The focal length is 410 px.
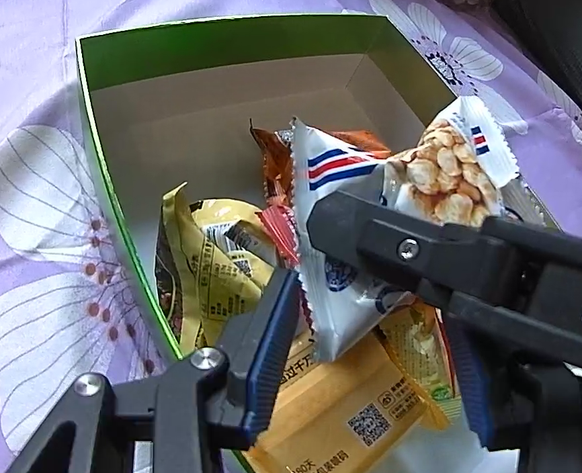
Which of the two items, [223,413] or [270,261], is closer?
[223,413]

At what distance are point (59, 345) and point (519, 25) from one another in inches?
29.26

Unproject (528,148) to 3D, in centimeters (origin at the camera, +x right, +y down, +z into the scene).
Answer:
(25.0, -9.0, 37.7)

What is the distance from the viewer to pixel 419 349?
175 mm

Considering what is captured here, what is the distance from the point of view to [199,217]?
17.2 centimetres

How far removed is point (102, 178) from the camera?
0.134m

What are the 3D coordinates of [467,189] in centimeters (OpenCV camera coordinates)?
(5.2, -1.3, 11.3)

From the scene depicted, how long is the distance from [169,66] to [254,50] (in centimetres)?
5.2

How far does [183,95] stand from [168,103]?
0.40 inches

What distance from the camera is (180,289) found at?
16.1 cm

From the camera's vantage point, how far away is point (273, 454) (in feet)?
0.440

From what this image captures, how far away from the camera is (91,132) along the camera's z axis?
0.138m

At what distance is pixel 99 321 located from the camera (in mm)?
175

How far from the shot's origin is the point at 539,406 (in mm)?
59

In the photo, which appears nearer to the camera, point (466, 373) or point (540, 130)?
point (466, 373)

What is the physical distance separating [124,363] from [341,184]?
0.127 metres

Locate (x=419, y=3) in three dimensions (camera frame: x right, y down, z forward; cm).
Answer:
(15.7, -30.1, 45.1)

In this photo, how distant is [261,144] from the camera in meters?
0.215

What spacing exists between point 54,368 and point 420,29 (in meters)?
0.460

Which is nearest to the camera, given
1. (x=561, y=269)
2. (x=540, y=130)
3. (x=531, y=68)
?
(x=561, y=269)

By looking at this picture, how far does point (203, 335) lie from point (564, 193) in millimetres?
394

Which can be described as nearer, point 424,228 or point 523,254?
point 523,254

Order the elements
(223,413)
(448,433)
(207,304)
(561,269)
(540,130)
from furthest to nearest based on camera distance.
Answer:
1. (540,130)
2. (448,433)
3. (207,304)
4. (223,413)
5. (561,269)
